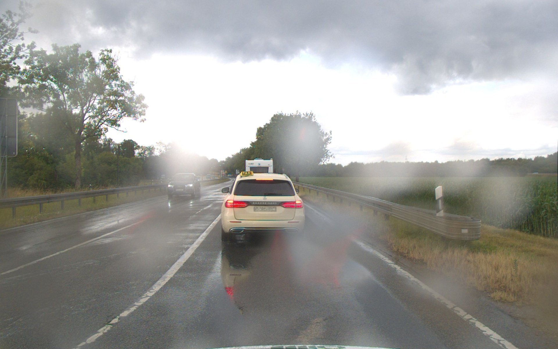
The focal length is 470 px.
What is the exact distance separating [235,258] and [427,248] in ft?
11.9

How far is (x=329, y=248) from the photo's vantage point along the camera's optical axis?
9.61 m

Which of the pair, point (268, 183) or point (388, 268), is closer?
point (388, 268)

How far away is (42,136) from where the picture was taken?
5028 cm

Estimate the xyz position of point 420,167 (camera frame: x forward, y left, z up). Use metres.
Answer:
(9.03, -2.64, 0.08)

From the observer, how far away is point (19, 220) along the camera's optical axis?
16.4m

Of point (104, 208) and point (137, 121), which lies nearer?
point (104, 208)

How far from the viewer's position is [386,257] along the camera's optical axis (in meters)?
8.41

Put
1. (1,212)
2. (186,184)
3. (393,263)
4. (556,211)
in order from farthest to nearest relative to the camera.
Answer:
(186,184) → (1,212) → (556,211) → (393,263)

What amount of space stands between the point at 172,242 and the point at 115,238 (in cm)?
189

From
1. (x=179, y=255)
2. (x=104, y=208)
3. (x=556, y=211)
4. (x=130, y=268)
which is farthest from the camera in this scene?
(x=104, y=208)

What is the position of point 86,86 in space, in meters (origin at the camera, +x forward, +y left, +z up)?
(37.91, 15.95, 6.56)

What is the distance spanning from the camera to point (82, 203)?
81.4 feet

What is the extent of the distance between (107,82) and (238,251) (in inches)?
1143

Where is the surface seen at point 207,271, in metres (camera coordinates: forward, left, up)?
(7.25, 1.18, -1.47)

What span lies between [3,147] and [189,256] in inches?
733

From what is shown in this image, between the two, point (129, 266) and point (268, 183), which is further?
point (268, 183)

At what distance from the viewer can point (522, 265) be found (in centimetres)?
683

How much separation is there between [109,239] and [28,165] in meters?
54.4

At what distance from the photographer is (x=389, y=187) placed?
1559 inches

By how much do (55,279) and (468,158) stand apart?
7232 mm

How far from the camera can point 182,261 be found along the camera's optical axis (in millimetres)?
8405

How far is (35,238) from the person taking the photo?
11620 millimetres
